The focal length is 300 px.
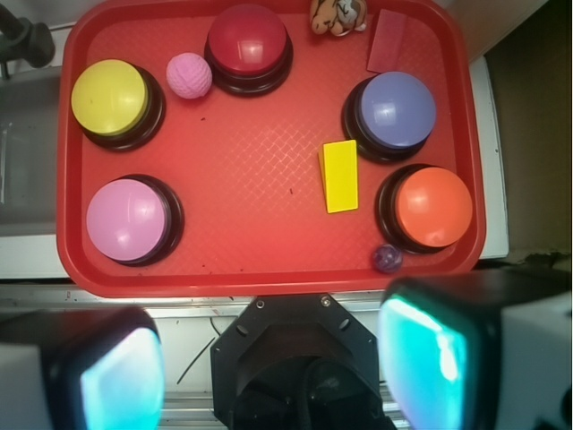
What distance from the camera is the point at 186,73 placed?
25.9 centimetres

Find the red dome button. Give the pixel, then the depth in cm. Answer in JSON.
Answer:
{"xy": [248, 43], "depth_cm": 25.8}

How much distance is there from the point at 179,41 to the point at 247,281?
250 millimetres

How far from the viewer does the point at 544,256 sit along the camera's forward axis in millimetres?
270

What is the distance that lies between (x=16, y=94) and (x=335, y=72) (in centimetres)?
34.2

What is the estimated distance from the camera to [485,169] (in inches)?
12.29

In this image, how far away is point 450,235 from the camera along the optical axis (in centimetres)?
25.9

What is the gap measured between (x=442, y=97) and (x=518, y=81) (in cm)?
8.4

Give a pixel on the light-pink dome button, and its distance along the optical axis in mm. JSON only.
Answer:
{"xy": [131, 219], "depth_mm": 243}

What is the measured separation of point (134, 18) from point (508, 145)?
42.4 cm

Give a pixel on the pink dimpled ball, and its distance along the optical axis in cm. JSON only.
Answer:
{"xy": [189, 75], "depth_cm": 25.9}

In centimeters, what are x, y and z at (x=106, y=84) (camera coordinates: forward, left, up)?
(25.5, 14.8, 12.1)

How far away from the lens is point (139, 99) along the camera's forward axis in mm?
259

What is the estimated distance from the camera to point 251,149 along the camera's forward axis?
0.288 m

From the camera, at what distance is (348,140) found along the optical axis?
292 mm

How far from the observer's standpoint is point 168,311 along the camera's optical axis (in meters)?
0.279

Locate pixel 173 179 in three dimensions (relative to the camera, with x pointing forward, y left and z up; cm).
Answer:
(28.5, 9.6, 3.8)
